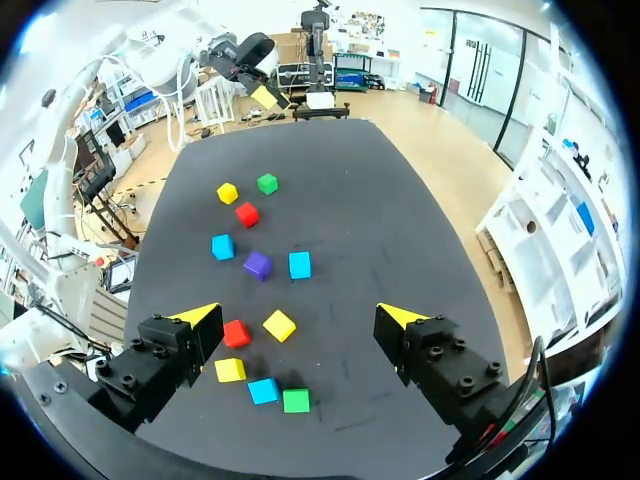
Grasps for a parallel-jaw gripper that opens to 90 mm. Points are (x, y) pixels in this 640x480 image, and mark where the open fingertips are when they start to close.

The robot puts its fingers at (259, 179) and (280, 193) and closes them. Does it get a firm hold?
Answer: Yes

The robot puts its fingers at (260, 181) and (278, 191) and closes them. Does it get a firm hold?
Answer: Yes

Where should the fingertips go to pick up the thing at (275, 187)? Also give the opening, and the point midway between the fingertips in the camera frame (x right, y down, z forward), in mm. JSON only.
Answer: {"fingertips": [[253, 191], [282, 183]], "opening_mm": 65, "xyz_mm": [-82, -100, 446]}

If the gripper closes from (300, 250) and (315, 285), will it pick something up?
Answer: Yes

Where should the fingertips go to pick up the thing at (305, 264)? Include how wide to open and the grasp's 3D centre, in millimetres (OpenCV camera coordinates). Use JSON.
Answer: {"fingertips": [[284, 270], [316, 266]], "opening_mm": 51, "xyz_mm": [-9, 56, 329]}

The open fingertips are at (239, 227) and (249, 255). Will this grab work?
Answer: No

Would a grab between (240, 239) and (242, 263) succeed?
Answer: No

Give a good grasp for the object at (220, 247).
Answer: [[212, 256], [239, 250]]

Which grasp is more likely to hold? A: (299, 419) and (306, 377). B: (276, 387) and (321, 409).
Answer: A

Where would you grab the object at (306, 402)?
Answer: [[296, 417], [297, 379]]

